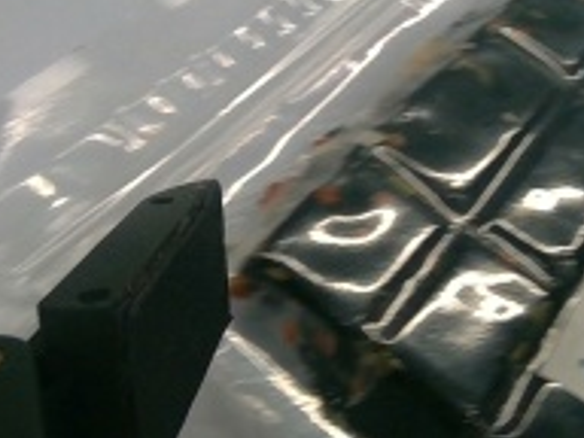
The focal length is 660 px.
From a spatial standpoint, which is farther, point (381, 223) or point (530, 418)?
point (381, 223)

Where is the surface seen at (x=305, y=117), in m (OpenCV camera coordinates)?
(0.004, -0.027, 0.174)

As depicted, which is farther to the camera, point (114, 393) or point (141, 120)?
point (141, 120)

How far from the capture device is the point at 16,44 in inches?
7.34

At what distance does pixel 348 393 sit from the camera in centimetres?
12.2

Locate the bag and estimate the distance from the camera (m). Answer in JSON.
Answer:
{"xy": [448, 202], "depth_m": 0.139}

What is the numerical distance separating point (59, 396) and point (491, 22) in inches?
5.69

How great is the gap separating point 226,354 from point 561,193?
0.079 metres

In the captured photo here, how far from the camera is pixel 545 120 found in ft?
0.497

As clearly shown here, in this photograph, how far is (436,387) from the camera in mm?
119

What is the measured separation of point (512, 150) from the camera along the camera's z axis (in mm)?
146

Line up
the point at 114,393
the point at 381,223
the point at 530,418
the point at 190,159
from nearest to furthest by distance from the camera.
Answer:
the point at 114,393 → the point at 530,418 → the point at 381,223 → the point at 190,159

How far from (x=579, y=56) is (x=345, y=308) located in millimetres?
96

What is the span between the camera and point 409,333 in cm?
12.4

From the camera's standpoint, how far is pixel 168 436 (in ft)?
0.262

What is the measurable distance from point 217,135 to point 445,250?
0.068m

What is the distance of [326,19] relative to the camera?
195mm

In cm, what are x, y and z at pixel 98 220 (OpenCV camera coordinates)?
(-4.3, 0.0, 15.5)
